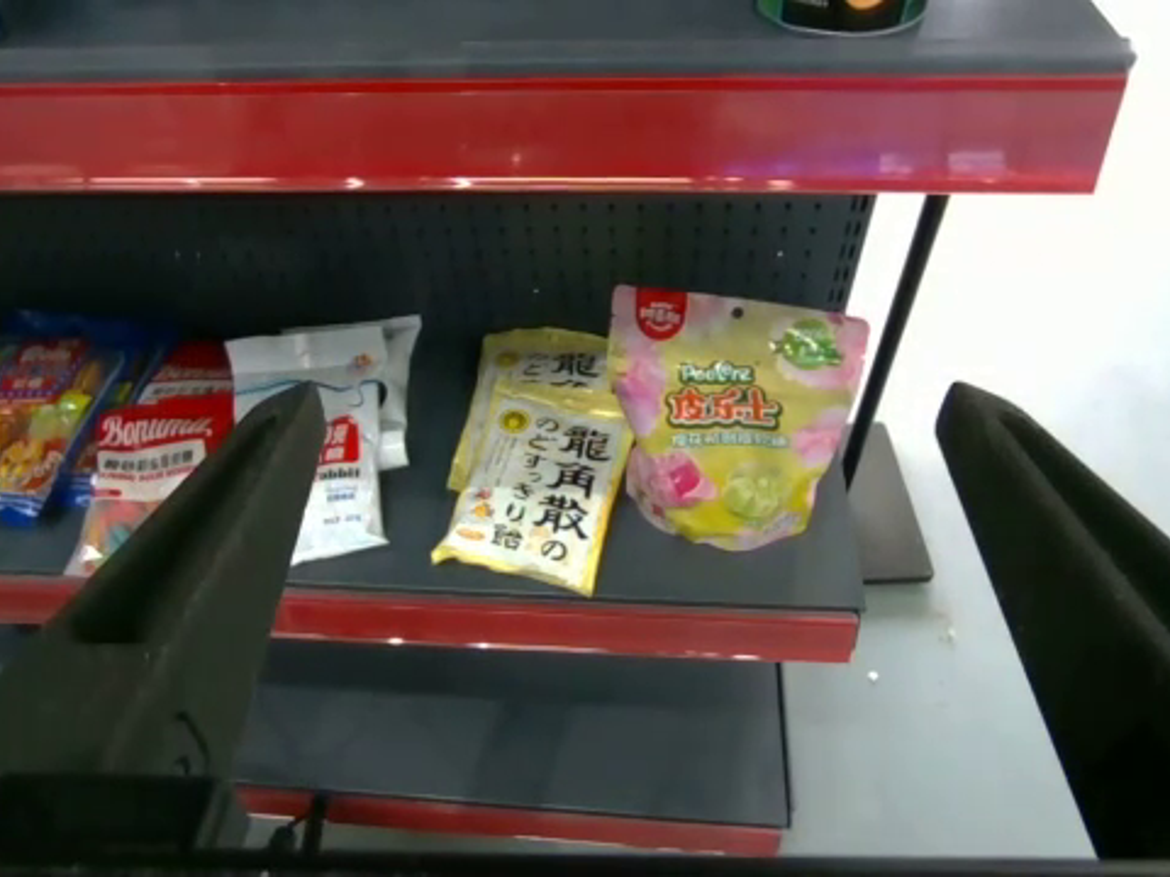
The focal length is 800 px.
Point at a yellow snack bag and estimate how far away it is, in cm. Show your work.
Location: (532, 510)
Opposite edges: (475, 465), (612, 501)
Apparent size = sqrt((612 - 475)^2 + (501 - 465)^2) = 142 px
True size: about 11.7 cm
Depth = focal length * true size / apparent size = 800 * 11.7 / 142 = 65.9 cm
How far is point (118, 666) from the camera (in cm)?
7.5
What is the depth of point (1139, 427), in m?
1.348
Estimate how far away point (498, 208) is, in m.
0.695
